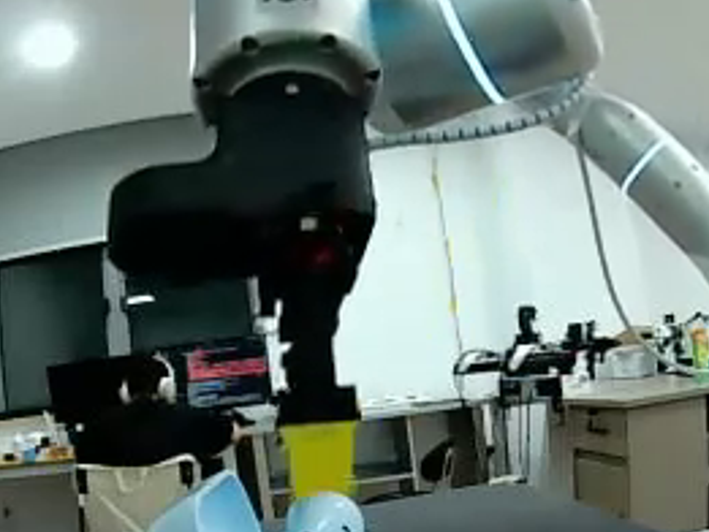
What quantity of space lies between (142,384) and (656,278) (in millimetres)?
2654

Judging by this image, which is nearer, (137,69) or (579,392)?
(579,392)

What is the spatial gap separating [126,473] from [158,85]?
1.886 meters

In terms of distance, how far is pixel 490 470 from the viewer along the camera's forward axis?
2.405 m

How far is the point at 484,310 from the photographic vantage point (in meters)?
2.785

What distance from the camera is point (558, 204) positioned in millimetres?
2935

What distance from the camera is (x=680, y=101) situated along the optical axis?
3.078 metres

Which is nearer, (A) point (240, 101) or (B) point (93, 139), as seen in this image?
(A) point (240, 101)

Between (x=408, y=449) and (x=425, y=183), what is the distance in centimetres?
134.5

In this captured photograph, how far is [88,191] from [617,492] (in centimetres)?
284.2

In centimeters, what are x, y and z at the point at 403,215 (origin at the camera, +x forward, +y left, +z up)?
(289.1, -24.5, 25.8)

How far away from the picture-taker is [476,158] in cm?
299.5

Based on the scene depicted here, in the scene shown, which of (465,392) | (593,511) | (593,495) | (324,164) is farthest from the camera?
(465,392)

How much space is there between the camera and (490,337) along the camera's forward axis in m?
2.750

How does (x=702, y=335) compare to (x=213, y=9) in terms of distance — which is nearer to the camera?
(x=213, y=9)

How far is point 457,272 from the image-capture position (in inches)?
111.34

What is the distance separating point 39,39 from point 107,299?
141.3 centimetres

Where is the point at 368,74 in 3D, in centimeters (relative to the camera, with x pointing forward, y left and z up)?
(27.0, -0.7, 9.5)

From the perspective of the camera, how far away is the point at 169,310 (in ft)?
9.330

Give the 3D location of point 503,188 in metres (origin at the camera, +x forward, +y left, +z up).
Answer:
(2.944, -0.779, 0.429)

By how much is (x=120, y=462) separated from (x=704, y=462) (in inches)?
77.59

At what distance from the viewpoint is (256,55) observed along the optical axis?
24.2 centimetres

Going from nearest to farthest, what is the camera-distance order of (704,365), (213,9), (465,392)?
(213,9) < (704,365) < (465,392)
